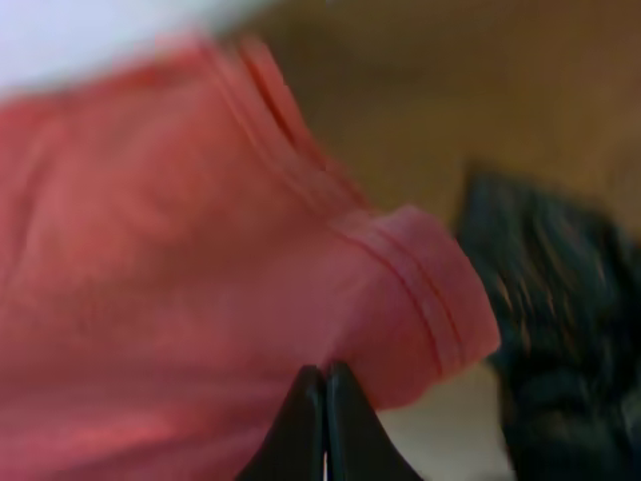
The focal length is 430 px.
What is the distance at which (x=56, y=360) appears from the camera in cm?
33.8

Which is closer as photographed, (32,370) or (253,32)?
(32,370)

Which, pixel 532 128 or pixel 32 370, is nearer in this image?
pixel 32 370

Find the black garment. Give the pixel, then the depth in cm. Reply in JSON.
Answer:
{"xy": [593, 333], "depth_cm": 34.8}

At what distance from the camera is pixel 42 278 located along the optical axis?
0.364 meters

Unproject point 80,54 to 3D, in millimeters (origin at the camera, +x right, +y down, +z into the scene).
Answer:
(-235, -183, 421)

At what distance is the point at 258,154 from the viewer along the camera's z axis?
15.70 inches

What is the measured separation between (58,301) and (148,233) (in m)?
0.091

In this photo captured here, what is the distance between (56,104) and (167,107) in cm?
10.9

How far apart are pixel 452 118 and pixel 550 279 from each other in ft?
0.546

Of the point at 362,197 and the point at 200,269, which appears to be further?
the point at 362,197

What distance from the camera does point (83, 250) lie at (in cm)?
37.1

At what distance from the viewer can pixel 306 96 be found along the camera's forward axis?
16.78 inches

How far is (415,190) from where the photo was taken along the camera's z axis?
0.397 metres

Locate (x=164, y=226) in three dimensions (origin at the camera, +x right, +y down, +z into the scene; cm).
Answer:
(-13.6, -1.2, 37.8)

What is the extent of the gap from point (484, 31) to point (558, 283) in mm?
239

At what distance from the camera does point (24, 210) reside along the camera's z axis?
1.256ft

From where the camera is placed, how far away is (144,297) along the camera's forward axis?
1.173ft
